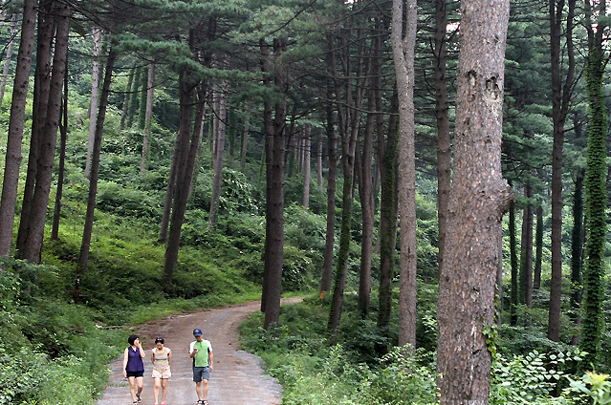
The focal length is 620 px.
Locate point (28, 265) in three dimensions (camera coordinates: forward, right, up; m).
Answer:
(14.60, -6.33, -1.43)

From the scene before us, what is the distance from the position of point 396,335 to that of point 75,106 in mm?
40545

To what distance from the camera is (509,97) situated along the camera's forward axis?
2218 centimetres

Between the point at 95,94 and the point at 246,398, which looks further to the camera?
the point at 95,94

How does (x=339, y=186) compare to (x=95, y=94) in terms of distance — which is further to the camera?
(x=339, y=186)

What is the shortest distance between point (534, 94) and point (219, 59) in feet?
41.9

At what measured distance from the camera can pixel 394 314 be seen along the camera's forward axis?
76.9 feet

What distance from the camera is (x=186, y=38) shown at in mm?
24453

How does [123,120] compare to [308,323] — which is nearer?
[308,323]

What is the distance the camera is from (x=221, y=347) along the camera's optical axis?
18.8 meters

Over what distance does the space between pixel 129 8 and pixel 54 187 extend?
68.0 ft

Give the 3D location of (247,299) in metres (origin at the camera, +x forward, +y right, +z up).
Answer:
(30.84, -2.85, -4.77)

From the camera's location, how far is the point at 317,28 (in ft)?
55.9

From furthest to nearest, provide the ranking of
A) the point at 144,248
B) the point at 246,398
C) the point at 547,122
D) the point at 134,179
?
the point at 134,179 → the point at 144,248 → the point at 547,122 → the point at 246,398

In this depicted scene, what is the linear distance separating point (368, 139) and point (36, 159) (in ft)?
35.9

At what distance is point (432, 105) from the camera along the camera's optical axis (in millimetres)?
23908

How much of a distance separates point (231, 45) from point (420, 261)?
24360mm

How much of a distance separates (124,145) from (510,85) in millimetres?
28463

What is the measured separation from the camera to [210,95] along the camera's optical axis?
27351 mm

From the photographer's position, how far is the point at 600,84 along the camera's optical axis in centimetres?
1633

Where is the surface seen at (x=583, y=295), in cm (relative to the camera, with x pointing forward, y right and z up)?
(1564, 711, -238)

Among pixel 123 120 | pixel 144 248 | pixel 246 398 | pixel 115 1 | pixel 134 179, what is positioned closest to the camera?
pixel 246 398

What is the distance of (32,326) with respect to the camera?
1415cm
